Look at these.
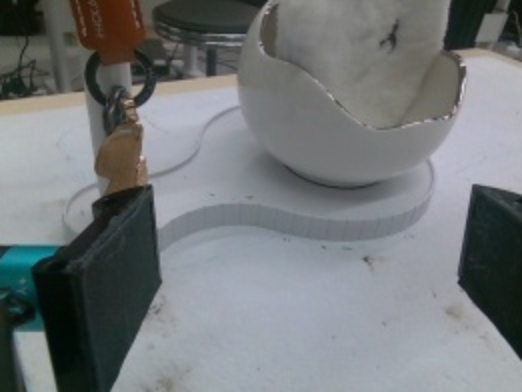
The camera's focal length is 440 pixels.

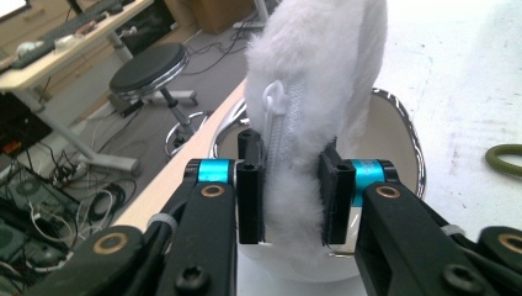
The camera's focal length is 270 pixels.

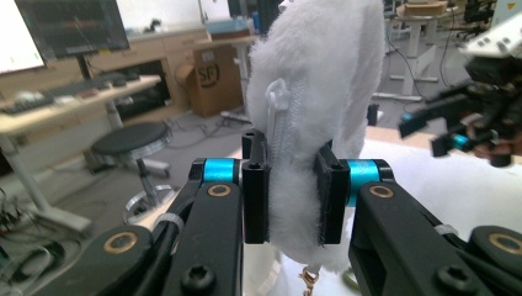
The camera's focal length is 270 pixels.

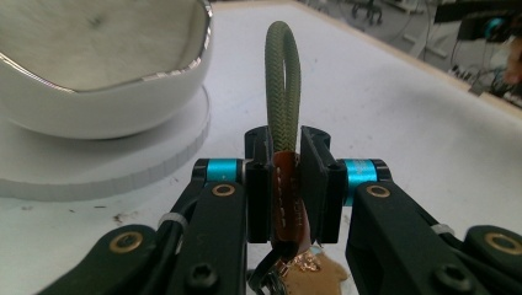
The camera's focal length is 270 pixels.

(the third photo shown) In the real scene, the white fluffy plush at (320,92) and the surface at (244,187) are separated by 44 millimeters, point to point.
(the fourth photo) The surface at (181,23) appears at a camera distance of 184 millimeters.
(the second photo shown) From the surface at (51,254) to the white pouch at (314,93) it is 1410 millimeters.
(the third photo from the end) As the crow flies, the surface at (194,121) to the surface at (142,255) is 1428 millimeters.
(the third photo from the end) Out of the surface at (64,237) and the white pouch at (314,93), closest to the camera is the white pouch at (314,93).
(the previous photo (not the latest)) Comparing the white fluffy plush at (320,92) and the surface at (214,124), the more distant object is the surface at (214,124).
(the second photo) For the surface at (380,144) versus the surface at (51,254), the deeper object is the surface at (51,254).
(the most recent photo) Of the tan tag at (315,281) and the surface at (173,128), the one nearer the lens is the tan tag at (315,281).
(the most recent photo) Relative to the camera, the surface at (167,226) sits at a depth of 66 millimeters.
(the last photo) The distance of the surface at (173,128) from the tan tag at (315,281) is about 136 millimeters.
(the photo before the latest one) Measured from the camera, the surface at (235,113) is 2668 millimeters away.
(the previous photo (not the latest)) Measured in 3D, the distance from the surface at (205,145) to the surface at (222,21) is 991 millimeters.
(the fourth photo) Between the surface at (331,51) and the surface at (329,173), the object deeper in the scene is the surface at (331,51).
